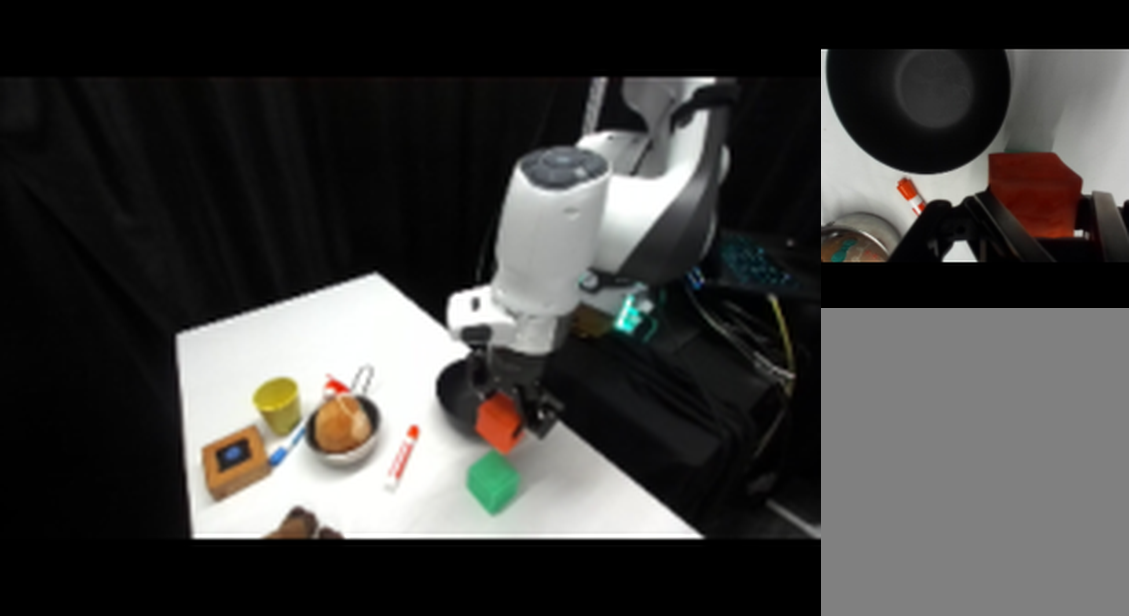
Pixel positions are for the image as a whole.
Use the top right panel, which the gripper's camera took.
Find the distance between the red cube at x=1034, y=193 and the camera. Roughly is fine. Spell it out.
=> twelve centimetres
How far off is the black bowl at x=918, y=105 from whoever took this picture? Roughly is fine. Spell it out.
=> twenty-six centimetres
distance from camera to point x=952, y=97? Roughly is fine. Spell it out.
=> twenty-five centimetres
